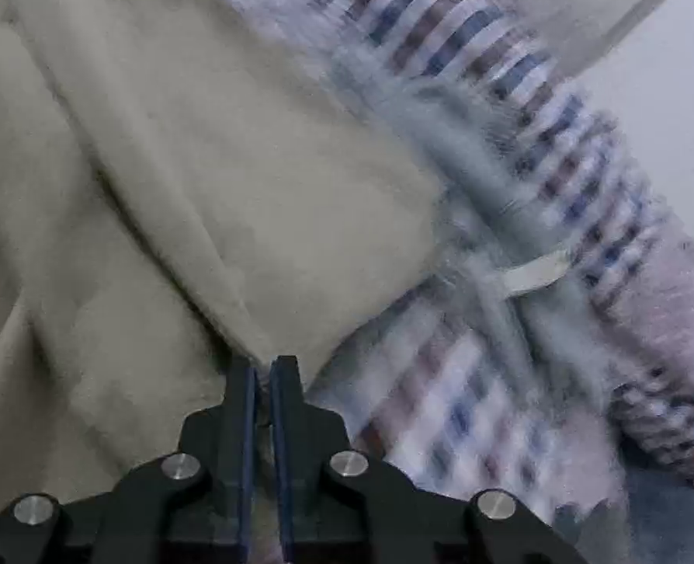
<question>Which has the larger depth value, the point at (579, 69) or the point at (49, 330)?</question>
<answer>That's the point at (579, 69).</answer>
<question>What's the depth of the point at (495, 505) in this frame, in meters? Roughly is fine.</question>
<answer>Roughly 0.07 meters.</answer>
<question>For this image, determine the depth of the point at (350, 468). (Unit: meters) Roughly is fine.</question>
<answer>0.08 meters, roughly.</answer>
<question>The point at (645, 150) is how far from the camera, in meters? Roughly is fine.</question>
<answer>1.01 meters, roughly.</answer>
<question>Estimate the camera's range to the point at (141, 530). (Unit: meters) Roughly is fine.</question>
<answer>About 0.06 meters.</answer>
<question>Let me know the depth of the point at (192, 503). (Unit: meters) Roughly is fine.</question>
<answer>0.07 meters from the camera.</answer>
